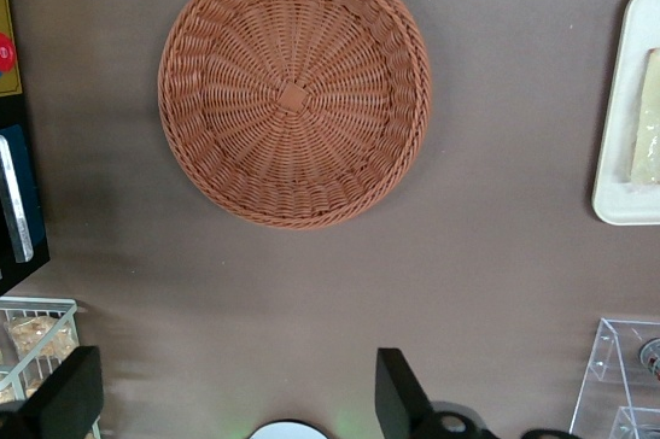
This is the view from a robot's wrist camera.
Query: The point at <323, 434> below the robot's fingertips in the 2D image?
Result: yes
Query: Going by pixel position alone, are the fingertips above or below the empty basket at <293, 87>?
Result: below
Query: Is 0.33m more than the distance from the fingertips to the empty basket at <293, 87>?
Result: no
